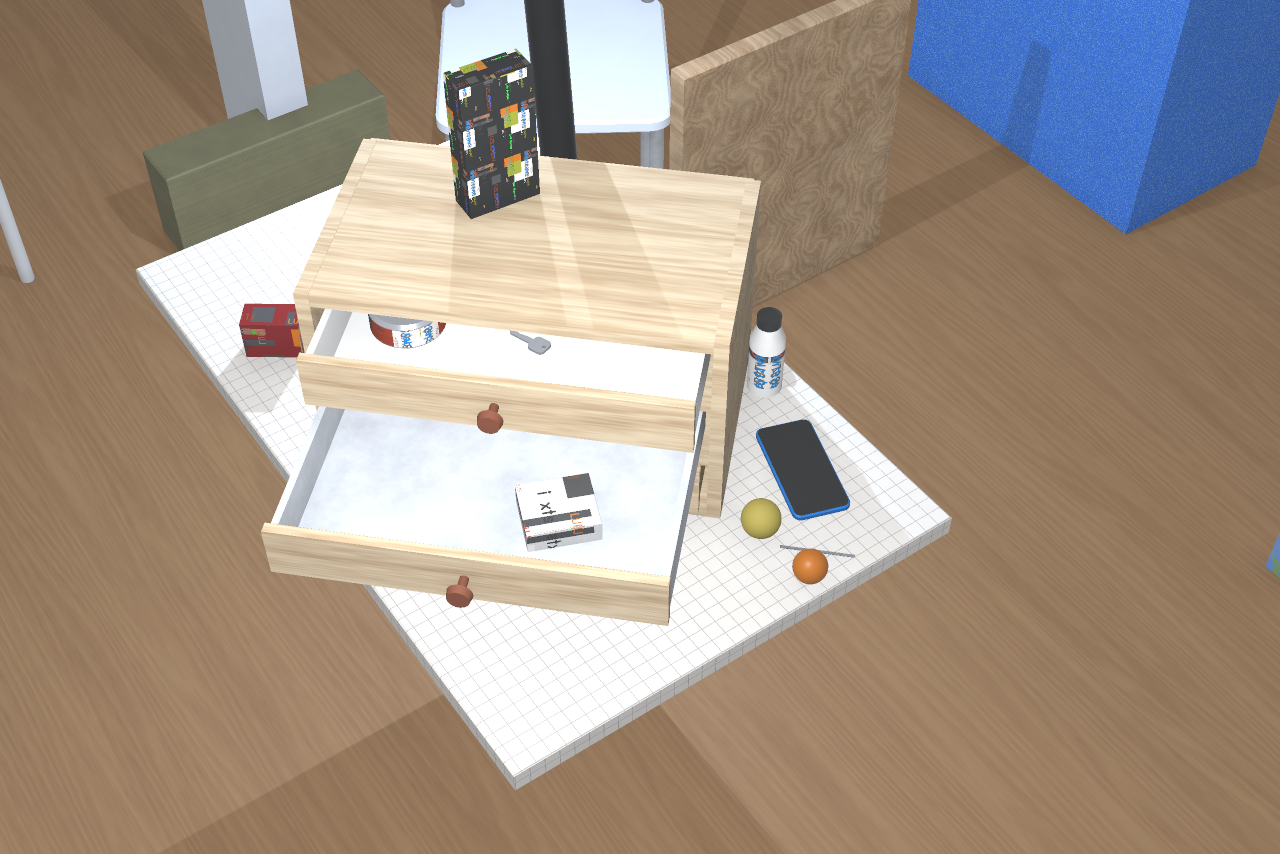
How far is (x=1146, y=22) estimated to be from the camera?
329.4cm

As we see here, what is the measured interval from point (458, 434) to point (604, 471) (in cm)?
17.3

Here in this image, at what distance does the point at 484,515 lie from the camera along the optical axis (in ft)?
5.928

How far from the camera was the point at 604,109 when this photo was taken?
3145mm

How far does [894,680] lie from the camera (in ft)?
9.285

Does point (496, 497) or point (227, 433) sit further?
point (227, 433)

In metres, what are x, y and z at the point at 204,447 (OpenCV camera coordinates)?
(-0.820, 0.039, 3.189)

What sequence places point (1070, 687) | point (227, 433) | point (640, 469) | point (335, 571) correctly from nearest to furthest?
point (335, 571)
point (640, 469)
point (1070, 687)
point (227, 433)

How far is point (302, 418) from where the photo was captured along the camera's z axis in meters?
2.050

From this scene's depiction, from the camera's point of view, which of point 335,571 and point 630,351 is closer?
point 335,571

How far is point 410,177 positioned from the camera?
192.5 centimetres

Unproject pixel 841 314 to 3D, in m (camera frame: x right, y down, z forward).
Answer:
(0.409, -0.228, 3.437)

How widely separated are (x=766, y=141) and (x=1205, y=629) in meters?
1.170

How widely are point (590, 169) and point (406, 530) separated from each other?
469mm

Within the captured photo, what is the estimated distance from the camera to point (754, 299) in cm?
343.6

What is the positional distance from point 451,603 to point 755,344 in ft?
1.755

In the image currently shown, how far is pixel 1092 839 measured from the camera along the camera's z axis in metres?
2.628

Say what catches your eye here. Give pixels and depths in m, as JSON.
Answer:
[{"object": "phone", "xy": [802, 470], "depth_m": 1.981}, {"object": "box", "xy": [492, 132], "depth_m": 1.808}]
